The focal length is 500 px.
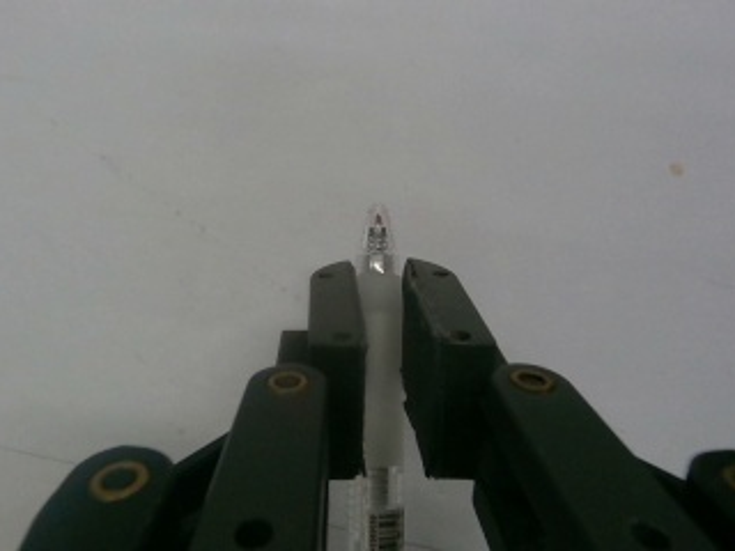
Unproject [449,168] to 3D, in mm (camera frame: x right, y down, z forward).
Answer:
(24, -32, 151)

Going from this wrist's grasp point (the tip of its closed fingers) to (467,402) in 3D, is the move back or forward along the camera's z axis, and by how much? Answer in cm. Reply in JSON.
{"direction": "back", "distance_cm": 3.5}

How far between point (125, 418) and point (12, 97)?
11.0 cm

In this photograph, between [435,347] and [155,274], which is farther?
[155,274]

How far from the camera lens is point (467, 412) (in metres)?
0.078

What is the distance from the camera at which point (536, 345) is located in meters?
0.139

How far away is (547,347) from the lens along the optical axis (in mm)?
139

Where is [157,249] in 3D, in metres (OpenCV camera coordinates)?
(-0.061, -0.008, 0.141)

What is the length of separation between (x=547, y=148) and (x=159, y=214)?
11.8 cm

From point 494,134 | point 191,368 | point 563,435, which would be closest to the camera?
point 563,435

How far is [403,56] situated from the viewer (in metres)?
0.161

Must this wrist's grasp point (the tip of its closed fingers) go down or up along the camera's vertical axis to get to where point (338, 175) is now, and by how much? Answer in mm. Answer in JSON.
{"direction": "up", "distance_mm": 38}

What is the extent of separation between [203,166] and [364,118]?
52 mm

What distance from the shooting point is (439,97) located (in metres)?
0.158

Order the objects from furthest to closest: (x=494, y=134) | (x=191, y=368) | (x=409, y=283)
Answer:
(x=494, y=134)
(x=191, y=368)
(x=409, y=283)

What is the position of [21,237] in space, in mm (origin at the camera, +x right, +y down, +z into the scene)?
(-103, -11, 140)

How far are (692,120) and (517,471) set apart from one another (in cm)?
14.5

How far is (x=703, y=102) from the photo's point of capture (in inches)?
6.33

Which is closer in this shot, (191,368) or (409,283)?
(409,283)

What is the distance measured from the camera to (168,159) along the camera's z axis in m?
0.148

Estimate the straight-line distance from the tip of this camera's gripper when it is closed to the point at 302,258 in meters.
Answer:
0.038

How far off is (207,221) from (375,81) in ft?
0.226

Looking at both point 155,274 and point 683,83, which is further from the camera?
point 683,83

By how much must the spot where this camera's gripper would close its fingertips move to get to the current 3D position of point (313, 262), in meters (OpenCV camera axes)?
(-0.017, -0.012, 0.029)

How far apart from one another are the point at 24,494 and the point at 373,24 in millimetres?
172

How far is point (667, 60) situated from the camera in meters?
0.164

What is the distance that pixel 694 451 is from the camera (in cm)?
13.4
